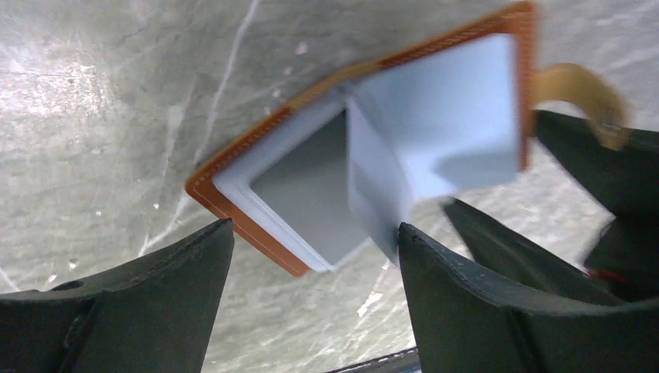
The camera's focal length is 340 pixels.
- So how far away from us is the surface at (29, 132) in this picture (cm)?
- approximately 11.6 centimetres
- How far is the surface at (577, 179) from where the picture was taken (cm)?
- approximately 18.8 centimetres
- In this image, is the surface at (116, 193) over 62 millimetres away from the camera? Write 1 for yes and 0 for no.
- 1
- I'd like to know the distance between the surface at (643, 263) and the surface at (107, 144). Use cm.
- approximately 24.2 centimetres
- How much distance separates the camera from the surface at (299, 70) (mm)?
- approximately 137 millimetres
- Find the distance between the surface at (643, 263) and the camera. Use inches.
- approximately 6.2 inches
